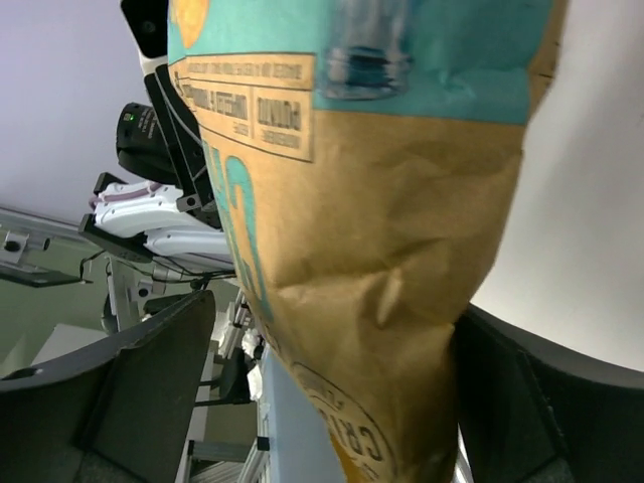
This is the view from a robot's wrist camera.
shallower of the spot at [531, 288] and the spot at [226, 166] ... the spot at [226, 166]
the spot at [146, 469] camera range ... 9.3 centimetres
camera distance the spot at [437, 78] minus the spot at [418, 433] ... -3.4 centimetres
